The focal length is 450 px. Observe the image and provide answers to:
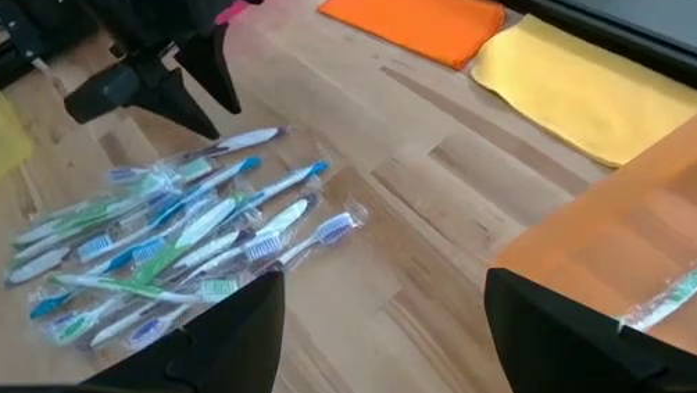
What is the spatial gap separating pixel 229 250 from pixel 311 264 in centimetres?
7.1

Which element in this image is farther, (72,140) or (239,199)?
(72,140)

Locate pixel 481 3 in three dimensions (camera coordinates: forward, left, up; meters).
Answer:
(0.463, -0.136, 0.198)

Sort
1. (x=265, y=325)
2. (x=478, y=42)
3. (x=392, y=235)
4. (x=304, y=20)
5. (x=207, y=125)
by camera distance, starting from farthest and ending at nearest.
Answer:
(x=304, y=20) → (x=478, y=42) → (x=207, y=125) → (x=392, y=235) → (x=265, y=325)

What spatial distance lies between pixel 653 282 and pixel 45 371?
452mm

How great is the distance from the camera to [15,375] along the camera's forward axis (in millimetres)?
356

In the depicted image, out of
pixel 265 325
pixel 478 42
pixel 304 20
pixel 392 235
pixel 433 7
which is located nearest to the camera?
pixel 265 325

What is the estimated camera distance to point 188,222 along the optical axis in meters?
0.393

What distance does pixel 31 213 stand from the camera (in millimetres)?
458

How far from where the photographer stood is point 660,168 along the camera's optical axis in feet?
0.967

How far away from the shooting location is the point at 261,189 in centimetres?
40.2

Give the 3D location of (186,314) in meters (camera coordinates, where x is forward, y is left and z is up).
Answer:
(0.346, 0.126, -0.092)

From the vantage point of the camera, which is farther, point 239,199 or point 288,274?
point 239,199

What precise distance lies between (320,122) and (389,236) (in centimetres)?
14.4

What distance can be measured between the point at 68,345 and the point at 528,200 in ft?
1.257

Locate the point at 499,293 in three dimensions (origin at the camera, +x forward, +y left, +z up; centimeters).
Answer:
(9.7, -3.3, -2.1)

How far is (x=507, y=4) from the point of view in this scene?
1.495 feet

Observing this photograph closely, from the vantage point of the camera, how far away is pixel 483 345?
290mm

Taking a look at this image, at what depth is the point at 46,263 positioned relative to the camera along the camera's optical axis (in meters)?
0.411

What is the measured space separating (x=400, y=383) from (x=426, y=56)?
0.306 meters

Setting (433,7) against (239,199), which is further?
(433,7)

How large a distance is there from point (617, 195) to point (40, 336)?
0.456m

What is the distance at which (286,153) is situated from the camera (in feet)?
1.382
